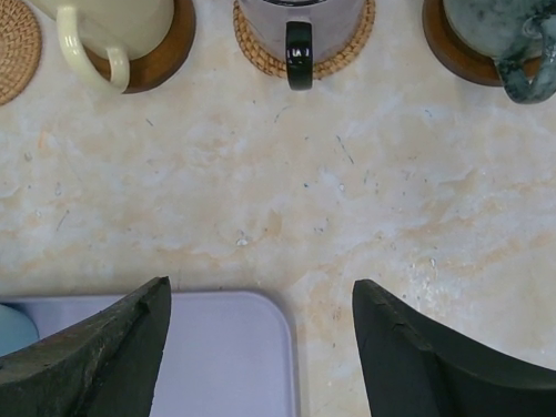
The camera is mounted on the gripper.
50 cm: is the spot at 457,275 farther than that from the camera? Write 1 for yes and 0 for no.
0
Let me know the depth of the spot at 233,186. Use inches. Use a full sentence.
The camera sees the spot at 233,186 at a depth of 12.9 in.
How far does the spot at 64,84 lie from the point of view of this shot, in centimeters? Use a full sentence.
The camera sees the spot at 64,84 at a depth of 35.1 cm.
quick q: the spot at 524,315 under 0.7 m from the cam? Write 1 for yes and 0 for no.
1
